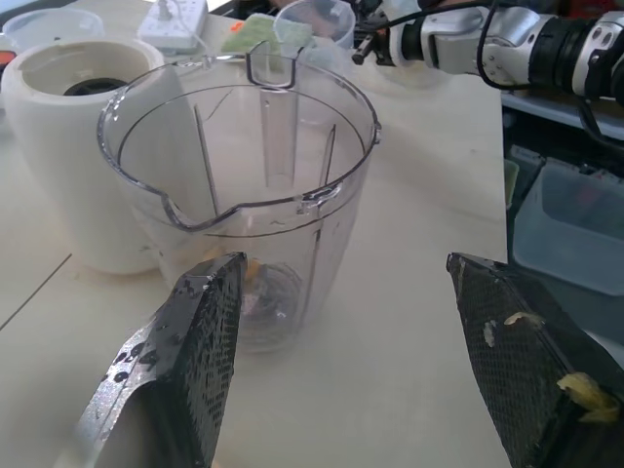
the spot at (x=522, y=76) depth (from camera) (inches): 14
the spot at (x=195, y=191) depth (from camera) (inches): 11
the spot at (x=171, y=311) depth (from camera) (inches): 3
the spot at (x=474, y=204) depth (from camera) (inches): 17
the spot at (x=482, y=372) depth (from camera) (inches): 3
